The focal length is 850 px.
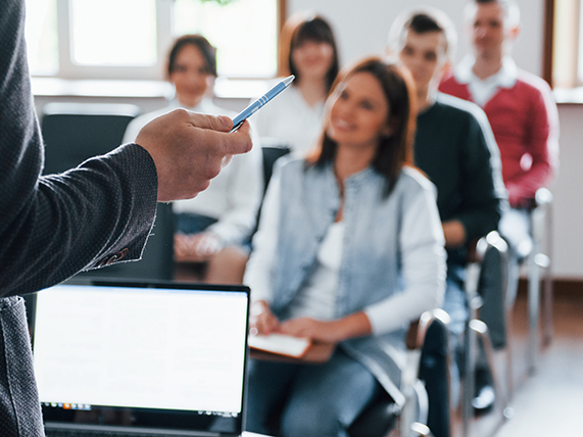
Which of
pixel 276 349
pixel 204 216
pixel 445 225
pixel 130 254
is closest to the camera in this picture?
pixel 130 254

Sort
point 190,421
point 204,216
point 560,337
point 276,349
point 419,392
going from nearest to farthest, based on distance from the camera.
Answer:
point 190,421, point 276,349, point 419,392, point 204,216, point 560,337

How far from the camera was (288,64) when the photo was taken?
3.96m

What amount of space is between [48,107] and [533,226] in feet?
9.91

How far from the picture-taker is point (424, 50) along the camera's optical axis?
351 cm

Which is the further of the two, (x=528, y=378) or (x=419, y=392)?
(x=528, y=378)

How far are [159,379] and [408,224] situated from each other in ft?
4.36

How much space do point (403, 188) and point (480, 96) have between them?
1929 mm

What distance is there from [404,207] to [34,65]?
4.01 meters

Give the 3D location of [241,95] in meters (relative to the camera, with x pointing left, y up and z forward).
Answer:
(0.31, 0.76, 5.21)

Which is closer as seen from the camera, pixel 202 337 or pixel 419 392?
pixel 202 337

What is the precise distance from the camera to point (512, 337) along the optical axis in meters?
4.32

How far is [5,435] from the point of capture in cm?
70

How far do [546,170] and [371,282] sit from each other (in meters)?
1.90

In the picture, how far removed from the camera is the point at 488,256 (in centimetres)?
338

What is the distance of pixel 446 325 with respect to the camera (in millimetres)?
2392

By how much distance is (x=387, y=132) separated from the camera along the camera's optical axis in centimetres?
253

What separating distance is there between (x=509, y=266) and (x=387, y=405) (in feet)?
5.48

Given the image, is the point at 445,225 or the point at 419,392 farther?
the point at 445,225

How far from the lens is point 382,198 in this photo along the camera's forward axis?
7.92 feet

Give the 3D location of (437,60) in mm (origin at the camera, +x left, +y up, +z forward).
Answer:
(-600, 649, 3510)

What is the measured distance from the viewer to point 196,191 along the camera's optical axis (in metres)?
0.79

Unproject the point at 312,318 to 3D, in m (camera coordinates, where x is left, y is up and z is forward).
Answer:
(-0.06, -0.27, 2.27)
